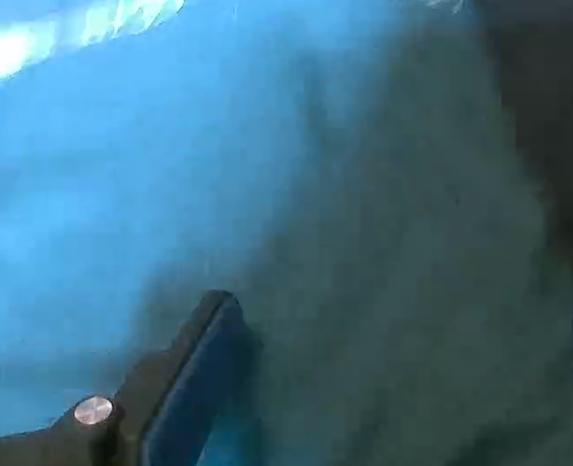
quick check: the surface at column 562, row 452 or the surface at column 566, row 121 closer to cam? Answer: the surface at column 562, row 452
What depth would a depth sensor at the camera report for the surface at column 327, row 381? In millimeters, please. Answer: 135 mm
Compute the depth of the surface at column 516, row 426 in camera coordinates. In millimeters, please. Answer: 117 mm
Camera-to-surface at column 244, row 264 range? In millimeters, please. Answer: 158 mm
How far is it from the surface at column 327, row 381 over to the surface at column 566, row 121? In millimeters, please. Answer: 100 mm
